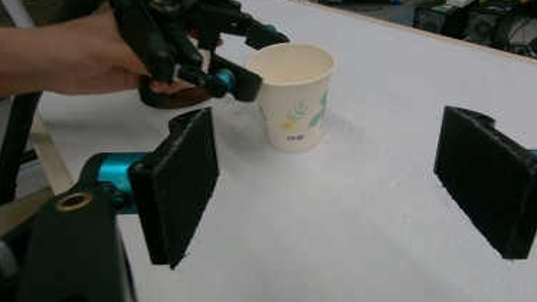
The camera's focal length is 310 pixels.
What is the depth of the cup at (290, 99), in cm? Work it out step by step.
True size ≈ 9.7 cm
Opposite edges: (290, 43), (290, 151)
Apparent size = 151 - 43 = 108 px
Distance = focal length · true size / apparent size = 310 · 9.7 / 108 = 27.8 cm
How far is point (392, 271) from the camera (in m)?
0.201
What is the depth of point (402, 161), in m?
0.280
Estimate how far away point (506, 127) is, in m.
0.312
